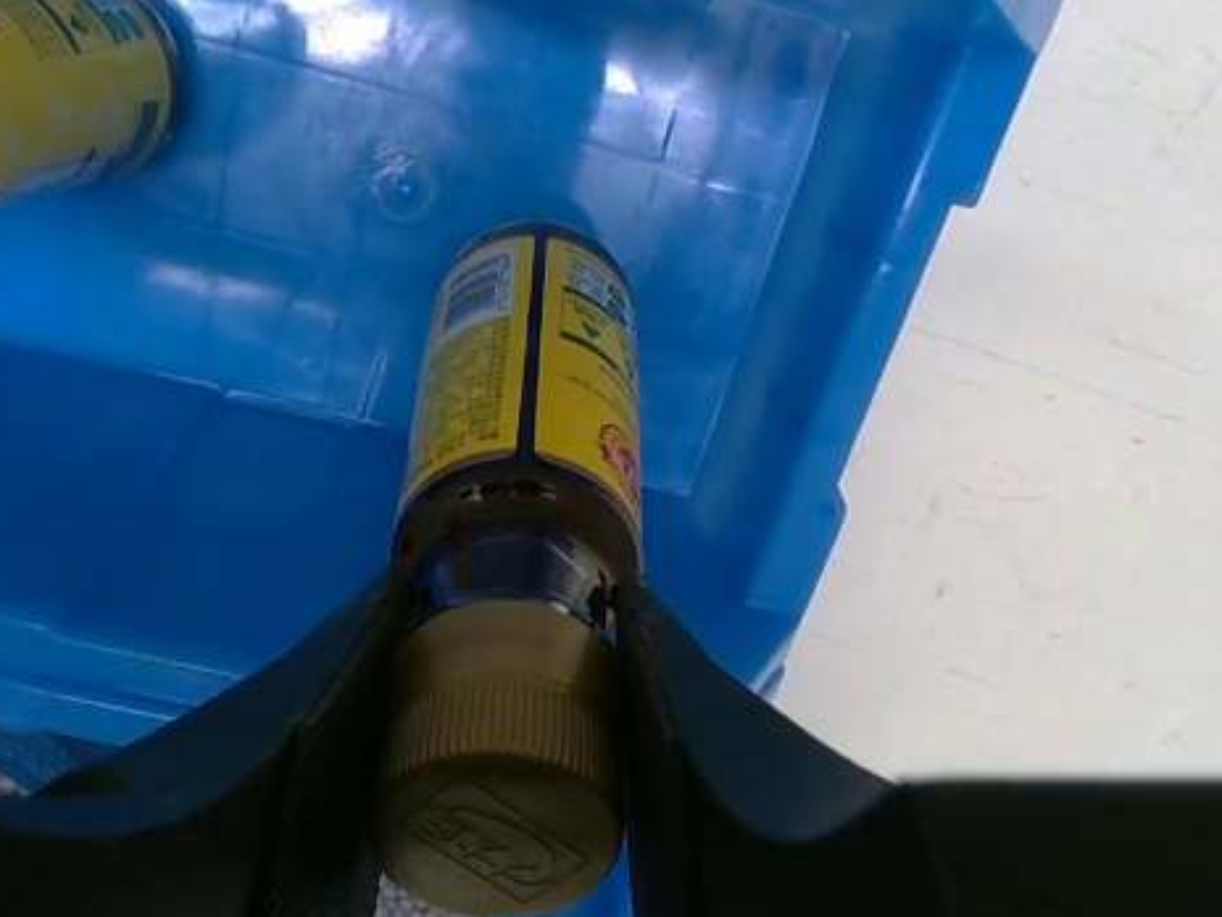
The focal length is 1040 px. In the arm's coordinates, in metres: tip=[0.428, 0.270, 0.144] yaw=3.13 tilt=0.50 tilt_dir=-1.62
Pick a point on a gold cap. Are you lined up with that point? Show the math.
Gold cap: at (499, 783)
Where the gripper would land: (512, 591)
Error right in the picture ≈ -0.001 m
Error up in the picture ≈ -0.003 m
Picture right, in the arm's axes = (cos(yaw), sin(yaw)) = (cos(3.13), sin(3.13)) = (-1.000, 0.012)
Picture up, in the arm's axes = (-sin(yaw), cos(yaw)) = (-0.012, -1.000)
Move = error right × picture right + error up × picture up = -0.001 × (-1.000, 0.012) + (-0.003) × (-0.012, -1.000) = (0.001, 0.003) m
New position = tip + move = (0.428, 0.270) + (0.001, 0.003) = (0.429, 0.273) m
Distance to move = √(0.001² + 0.003²) = 0.003 m
Lined up (within 0.02 m)? 0.003 < 0.02, so yes
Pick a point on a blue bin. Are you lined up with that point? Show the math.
Blue bin: at (56, 454)
Where the gripper would land: (512, 591)
Error right in the picture ≈ -0.100 m
Error up in the picture ≈ -0.008 m (measured in the arm's xy plane; from this camera angle, the point appears above the landing spot)
Picture right, in the arm's axes = (cos(yaw), sin(yaw)) = (cos(3.13), sin(3.13)) = (-1.000, 0.012)
Picture up, in the arm's axes = (-sin(yaw), cos(yaw)) = (-0.012, -1.000)
Move = error right × picture right + error up × picture up = -0.100 × (-1.000, 0.012) + (-0.008) × (-0.012, -1.000) = (0.100, 0.007) m
New position = tip + move = (0.428, 0.270) + (0.100, 0.007) = (0.528, 0.277) m
Distance to move = √(0.100² + 0.007²) = 0.100 m
Lined up (within 0.02 m)? 0.100 ≥ 0.02, so no
